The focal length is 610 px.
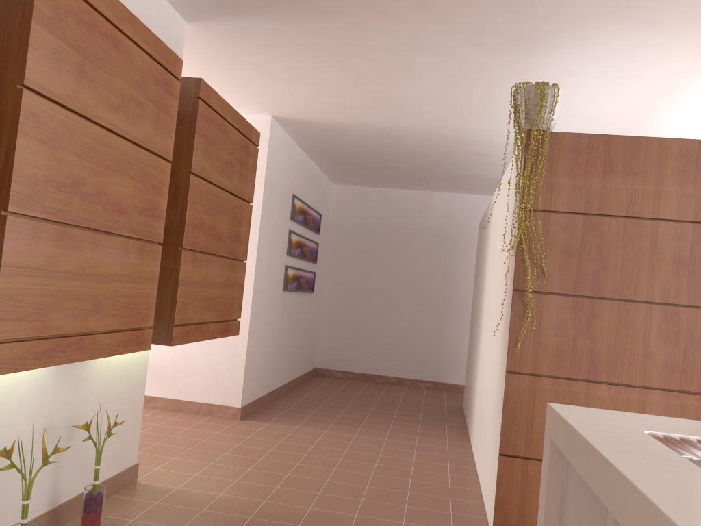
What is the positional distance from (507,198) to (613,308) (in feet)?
3.37

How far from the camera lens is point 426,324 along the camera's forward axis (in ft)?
25.2

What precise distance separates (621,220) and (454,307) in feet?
15.7

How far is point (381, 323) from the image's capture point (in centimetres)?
778

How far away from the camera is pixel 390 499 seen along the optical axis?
3.34 metres

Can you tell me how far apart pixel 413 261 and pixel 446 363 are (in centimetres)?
135

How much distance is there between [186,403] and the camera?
16.3 feet

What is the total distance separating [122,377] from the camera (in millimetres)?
2990

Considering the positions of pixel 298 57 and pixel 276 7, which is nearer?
pixel 276 7

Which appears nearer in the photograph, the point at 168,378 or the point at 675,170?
the point at 675,170

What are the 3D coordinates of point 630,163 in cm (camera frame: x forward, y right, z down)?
(294, 136, -48)

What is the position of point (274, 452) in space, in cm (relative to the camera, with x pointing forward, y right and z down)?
(405, -51, 126)

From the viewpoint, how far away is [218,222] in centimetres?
307

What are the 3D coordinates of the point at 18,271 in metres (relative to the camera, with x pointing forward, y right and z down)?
(1.65, -0.90, 0.02)

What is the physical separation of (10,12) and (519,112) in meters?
2.26

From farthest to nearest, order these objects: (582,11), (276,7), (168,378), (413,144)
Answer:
(413,144) > (168,378) > (276,7) > (582,11)

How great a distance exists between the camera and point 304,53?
142 inches

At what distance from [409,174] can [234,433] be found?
3.63m

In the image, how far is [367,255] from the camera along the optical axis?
7859 millimetres

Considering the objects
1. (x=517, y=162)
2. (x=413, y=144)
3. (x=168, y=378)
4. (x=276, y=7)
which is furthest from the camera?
(x=413, y=144)

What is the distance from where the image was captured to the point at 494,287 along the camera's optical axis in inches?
158

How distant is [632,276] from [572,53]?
4.08ft
